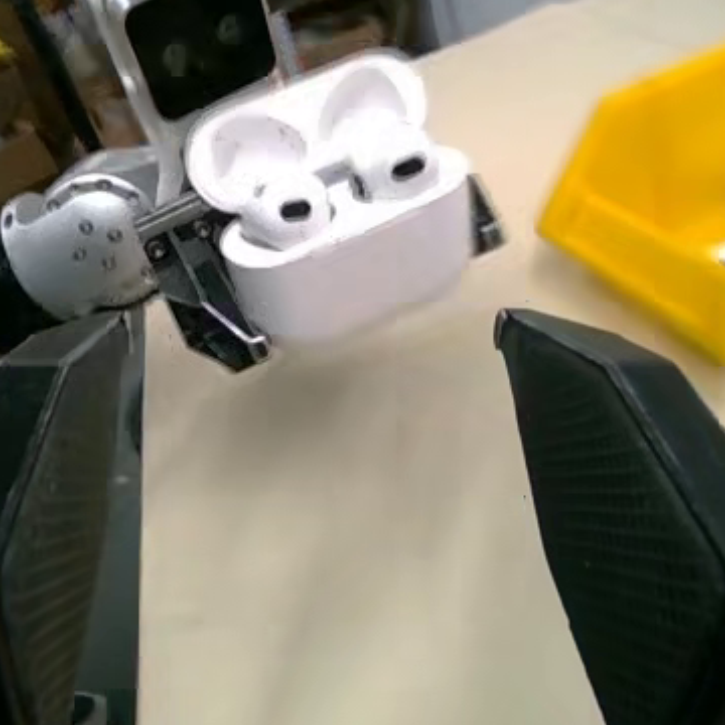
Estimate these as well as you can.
Query: how wide is the earbud near column 288, row 210, more than 5.7 cm?
(A) No
(B) Yes
Result: (A) No
